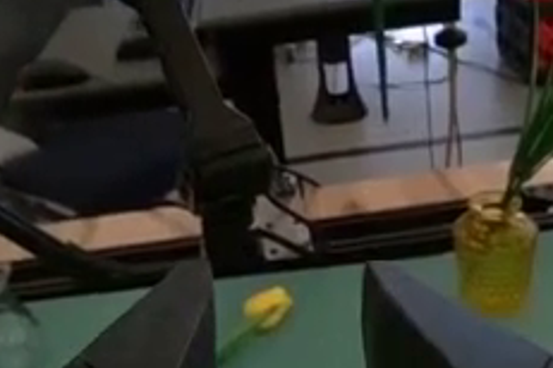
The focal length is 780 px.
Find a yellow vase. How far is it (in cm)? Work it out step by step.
Pixel: (491, 230)
Opposite edges: (456, 250), (532, 259)
Apparent size = √((532 - 456)² + (259 - 250)²) = 77 px
True size ≈ 6.4 cm
Depth = focal length × true size / apparent size = 780 × 6.4 / 77 = 64.8 cm
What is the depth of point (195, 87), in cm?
78.7
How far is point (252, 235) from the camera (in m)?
0.81
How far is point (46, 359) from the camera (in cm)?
71.9
